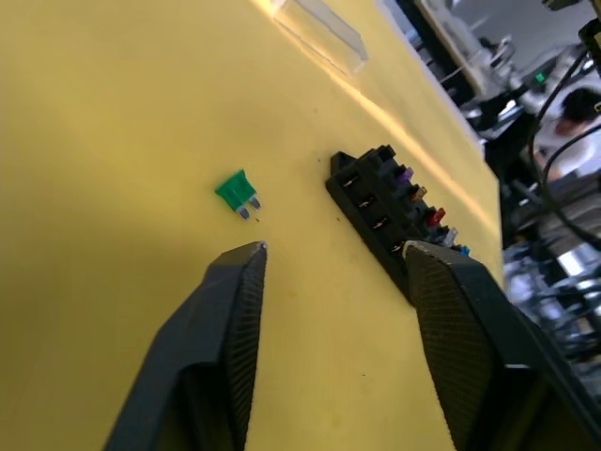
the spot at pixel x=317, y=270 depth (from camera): 17.8 cm
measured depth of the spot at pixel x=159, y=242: 13.0 cm
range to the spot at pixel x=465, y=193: 40.3 cm
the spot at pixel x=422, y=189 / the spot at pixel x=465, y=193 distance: 21.2 cm
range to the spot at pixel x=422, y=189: 22.1 cm
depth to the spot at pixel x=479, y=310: 6.3 cm
